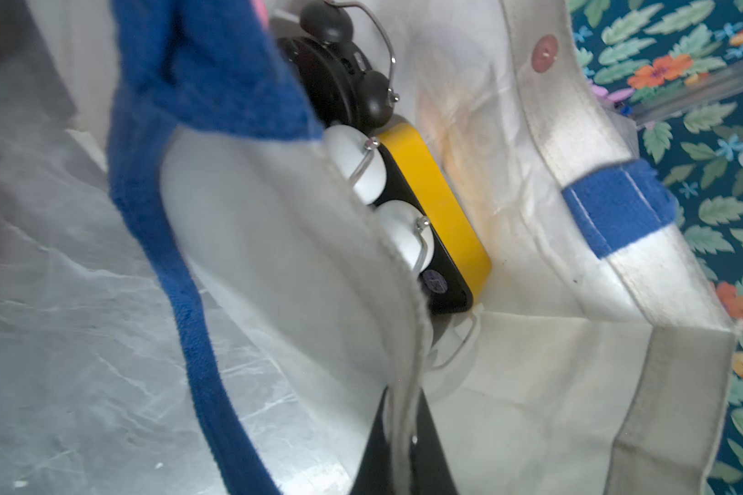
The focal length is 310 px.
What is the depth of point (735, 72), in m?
0.519
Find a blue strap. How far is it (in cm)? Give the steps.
Pixel: (620, 203)
Opposite edges: (604, 169), (640, 238)
Apparent span = √((640 - 604)² + (238 - 169)²) = 78 px
Real span ≈ 4.0 cm
Distance = focal length · real span / apparent span = 310 · 4.0 / 78 = 15.9 cm
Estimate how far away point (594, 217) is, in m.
0.173
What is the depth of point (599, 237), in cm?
17.5
